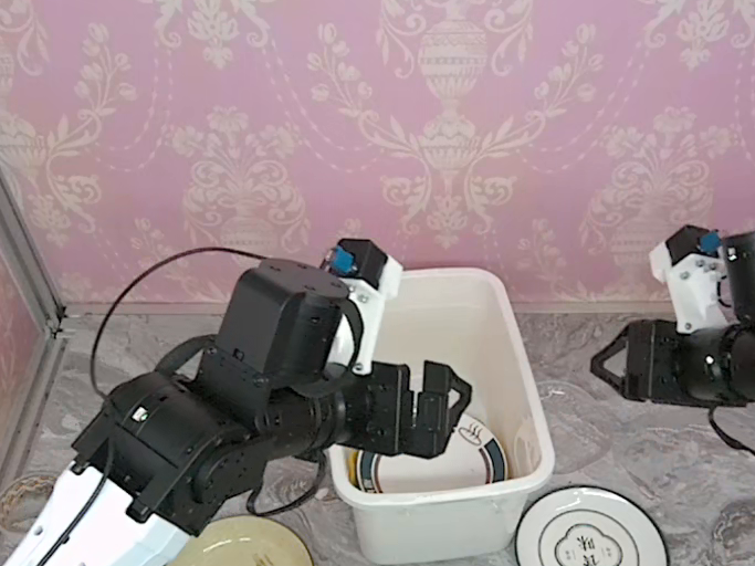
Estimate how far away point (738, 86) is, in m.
0.995
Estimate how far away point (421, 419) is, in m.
0.579
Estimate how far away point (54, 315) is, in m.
1.254
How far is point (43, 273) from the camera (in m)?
1.214
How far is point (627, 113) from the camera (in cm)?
101.7
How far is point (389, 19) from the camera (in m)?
0.932
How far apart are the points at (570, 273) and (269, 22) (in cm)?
55.3
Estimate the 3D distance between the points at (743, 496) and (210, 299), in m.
0.803
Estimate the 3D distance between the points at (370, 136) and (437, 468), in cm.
42.8
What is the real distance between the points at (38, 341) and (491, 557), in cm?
77.9
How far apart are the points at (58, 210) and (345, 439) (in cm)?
77.2
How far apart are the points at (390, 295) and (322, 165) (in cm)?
54.7
